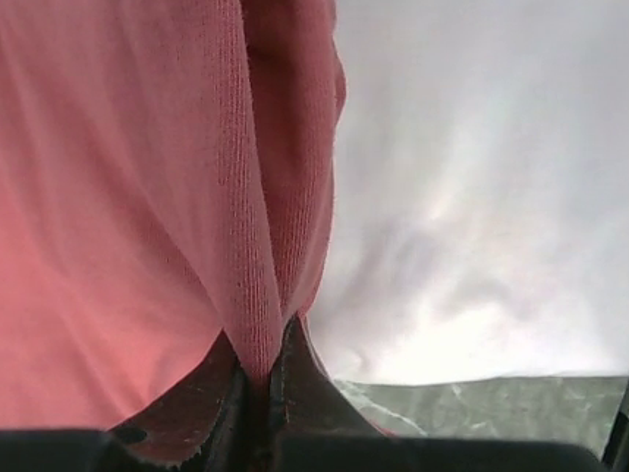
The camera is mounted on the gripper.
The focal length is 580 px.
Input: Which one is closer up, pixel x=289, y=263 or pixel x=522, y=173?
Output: pixel x=289, y=263
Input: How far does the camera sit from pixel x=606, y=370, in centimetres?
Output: 29.9 centimetres
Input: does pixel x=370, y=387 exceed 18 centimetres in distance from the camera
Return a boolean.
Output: true
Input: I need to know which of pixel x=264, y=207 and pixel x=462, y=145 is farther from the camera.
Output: pixel x=462, y=145
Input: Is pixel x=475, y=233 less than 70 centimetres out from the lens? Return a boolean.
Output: true
